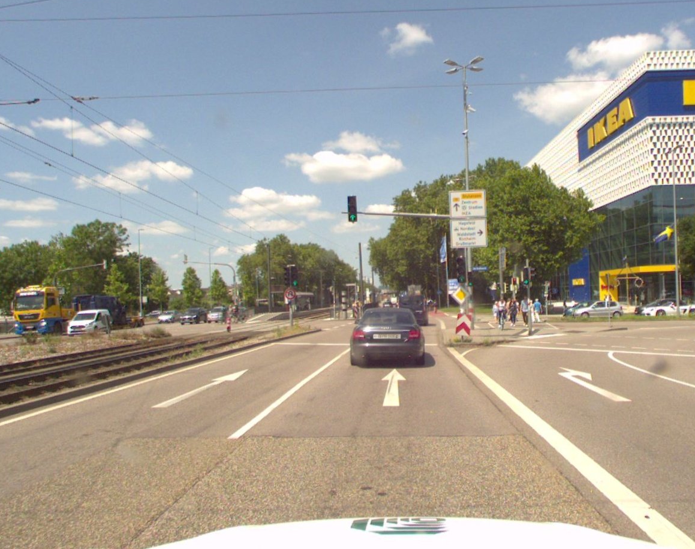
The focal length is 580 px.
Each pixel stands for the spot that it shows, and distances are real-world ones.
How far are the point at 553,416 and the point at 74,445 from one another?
5.67 metres

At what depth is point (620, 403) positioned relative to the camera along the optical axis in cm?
808

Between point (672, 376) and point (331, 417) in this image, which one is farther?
point (672, 376)

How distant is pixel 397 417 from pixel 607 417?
267cm

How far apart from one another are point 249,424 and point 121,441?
147cm

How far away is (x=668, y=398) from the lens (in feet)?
27.7

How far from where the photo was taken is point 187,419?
7.94 m

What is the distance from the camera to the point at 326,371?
1290 centimetres

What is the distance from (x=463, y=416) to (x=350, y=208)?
1859 cm

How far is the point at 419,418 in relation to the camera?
24.5ft

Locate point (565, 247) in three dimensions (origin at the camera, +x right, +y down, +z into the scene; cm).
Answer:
(2409, -289, 6233)

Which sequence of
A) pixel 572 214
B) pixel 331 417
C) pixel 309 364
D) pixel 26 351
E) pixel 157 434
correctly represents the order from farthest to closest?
pixel 572 214
pixel 26 351
pixel 309 364
pixel 331 417
pixel 157 434

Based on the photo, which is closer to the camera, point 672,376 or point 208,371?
point 672,376

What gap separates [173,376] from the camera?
12.6 meters

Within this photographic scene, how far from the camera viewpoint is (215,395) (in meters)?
9.86

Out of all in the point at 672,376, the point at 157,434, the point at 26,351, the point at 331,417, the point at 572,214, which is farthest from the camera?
the point at 572,214

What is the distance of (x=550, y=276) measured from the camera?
64.2 m

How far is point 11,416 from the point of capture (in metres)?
8.48

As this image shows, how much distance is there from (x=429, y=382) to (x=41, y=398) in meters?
7.24

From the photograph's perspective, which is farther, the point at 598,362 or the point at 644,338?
the point at 644,338

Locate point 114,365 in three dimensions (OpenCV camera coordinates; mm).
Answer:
(-6923, 2751, 18046)

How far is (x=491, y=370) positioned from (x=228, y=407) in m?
6.34

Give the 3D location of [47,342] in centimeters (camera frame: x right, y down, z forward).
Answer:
(-1160, 265, 2359)
